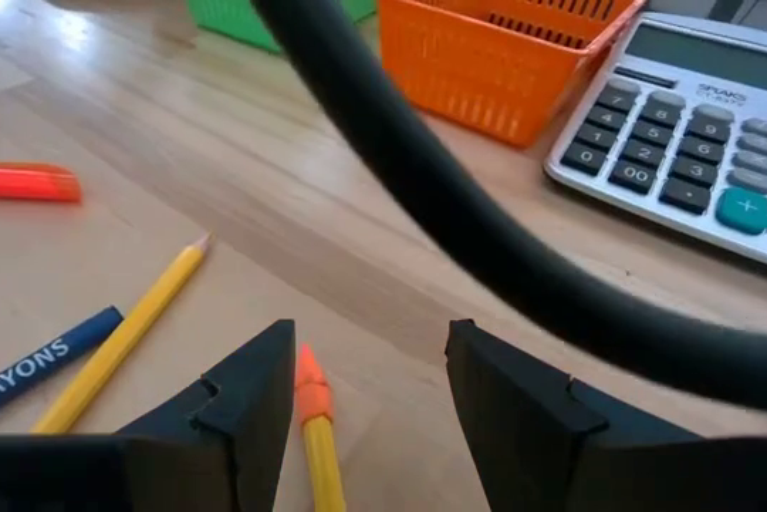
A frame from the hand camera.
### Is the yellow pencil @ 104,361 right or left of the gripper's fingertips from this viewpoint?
left

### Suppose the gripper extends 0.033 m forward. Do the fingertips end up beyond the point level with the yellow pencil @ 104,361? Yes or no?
yes

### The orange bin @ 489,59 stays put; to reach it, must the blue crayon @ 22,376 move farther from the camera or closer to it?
farther

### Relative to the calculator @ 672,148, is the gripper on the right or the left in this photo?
left

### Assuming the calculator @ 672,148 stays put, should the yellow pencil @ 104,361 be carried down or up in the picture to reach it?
up

